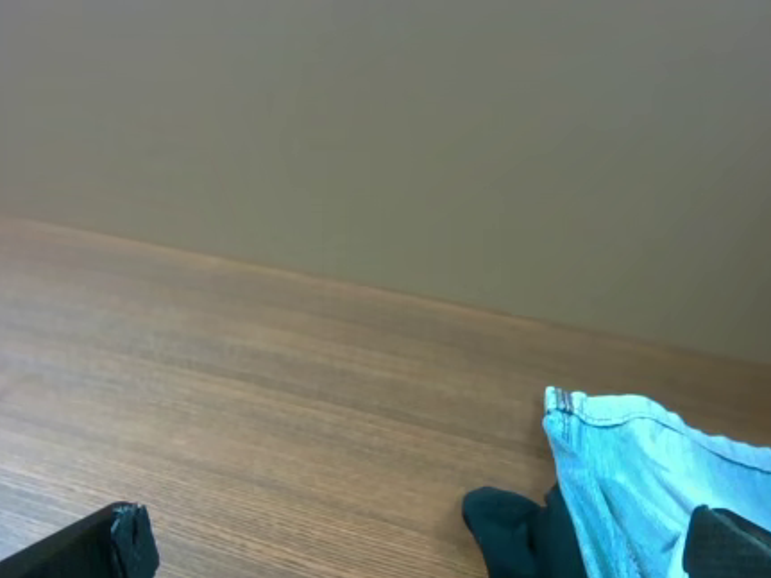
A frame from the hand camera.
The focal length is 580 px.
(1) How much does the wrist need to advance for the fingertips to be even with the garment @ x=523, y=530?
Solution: 0.169 m
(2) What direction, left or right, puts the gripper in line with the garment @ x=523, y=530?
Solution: right
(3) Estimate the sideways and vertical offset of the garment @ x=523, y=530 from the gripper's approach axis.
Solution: right: 0.055 m / down: 0.165 m
